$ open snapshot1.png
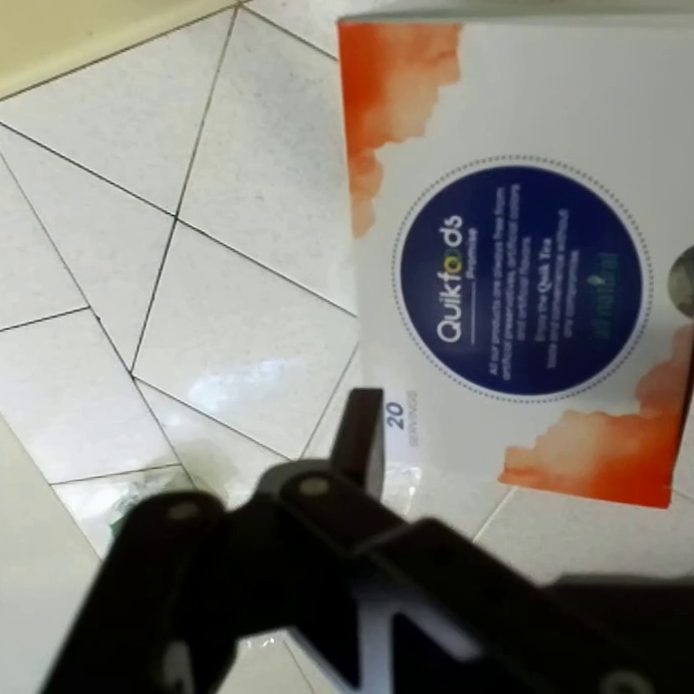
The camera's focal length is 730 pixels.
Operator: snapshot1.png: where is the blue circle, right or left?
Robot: right
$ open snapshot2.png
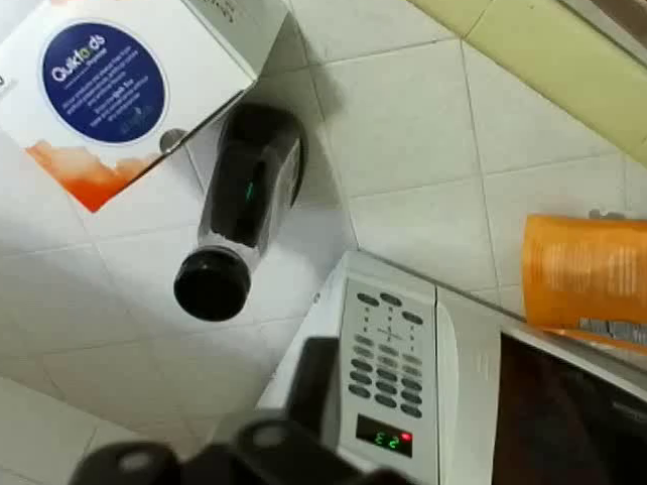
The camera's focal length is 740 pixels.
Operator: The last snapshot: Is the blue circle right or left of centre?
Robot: left
